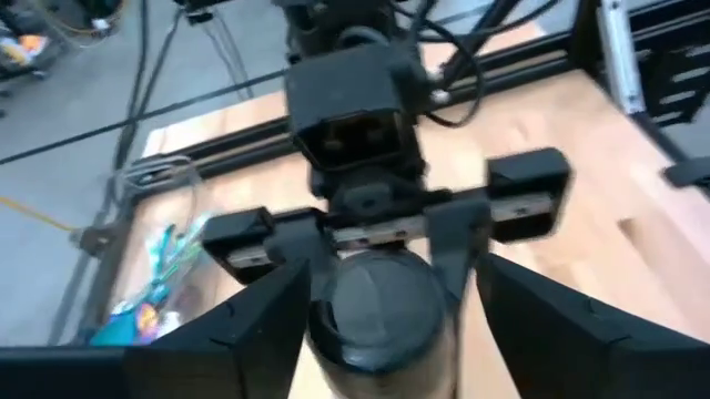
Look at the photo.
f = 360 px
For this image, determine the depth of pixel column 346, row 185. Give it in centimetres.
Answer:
17.9
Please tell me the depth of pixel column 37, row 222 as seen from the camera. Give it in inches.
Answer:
79.2
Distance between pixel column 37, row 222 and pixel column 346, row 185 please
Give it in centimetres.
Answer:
257.7
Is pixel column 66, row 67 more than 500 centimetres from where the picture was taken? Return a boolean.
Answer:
False
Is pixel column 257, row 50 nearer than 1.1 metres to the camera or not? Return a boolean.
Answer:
False
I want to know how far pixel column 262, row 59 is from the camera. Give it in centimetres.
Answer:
242.5
